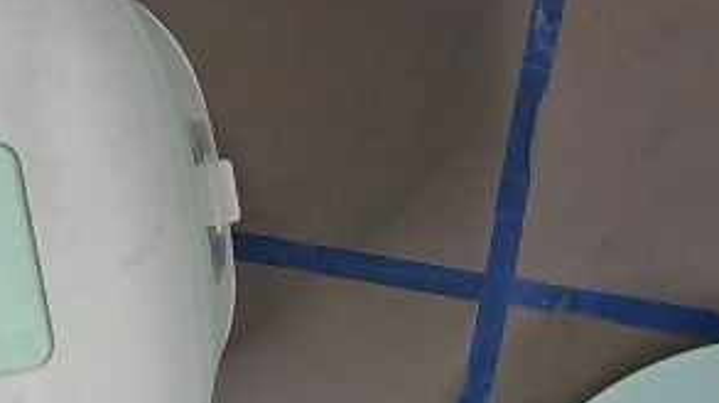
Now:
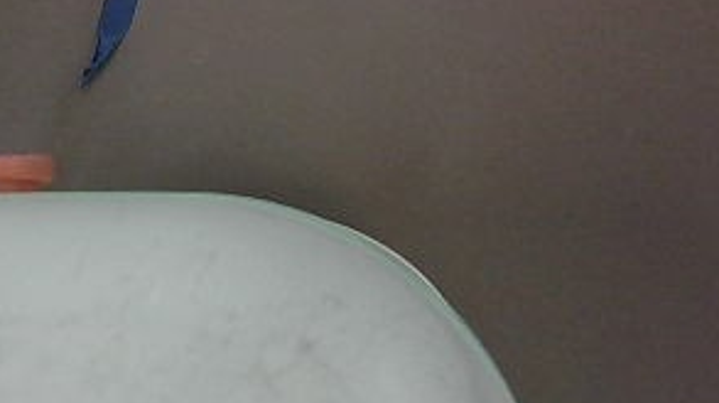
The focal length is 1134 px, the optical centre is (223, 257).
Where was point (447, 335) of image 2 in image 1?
out of view
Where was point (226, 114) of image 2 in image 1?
out of view
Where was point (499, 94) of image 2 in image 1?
out of view
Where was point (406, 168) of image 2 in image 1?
out of view
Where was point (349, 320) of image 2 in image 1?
out of view
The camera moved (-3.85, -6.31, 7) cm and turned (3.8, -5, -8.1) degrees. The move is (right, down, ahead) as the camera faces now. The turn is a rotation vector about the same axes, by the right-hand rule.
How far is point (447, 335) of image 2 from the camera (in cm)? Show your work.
Same point in image 1: out of view, so can't triangulate
Depth by eye ≈ 17.3 cm
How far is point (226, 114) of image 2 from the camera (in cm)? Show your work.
Same point in image 1: out of view, so can't triangulate
Depth by eye ≈ 34.4 cm
